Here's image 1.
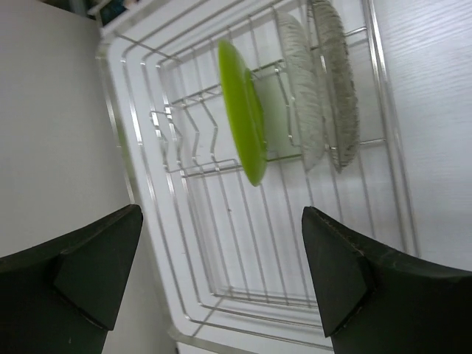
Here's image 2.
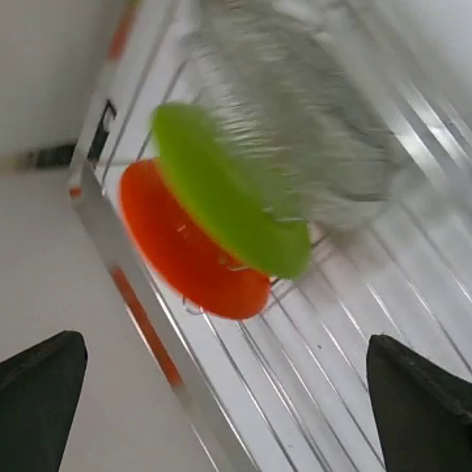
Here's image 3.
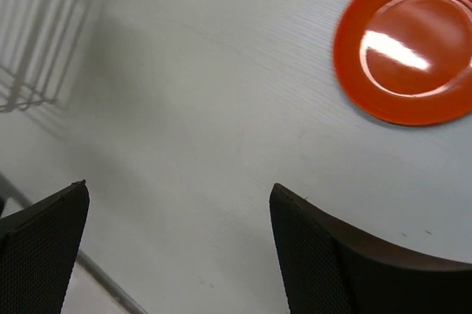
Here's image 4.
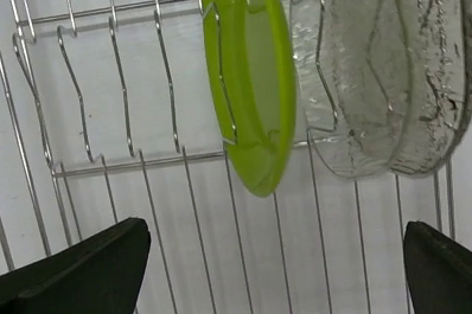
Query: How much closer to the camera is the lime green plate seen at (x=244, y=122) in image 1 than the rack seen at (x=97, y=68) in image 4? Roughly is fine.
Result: 0.10 meters.
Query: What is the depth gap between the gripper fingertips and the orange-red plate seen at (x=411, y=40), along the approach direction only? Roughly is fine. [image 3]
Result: Approx. 0.21 meters.
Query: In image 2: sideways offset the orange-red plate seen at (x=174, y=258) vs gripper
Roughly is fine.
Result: Left: 0.04 meters.
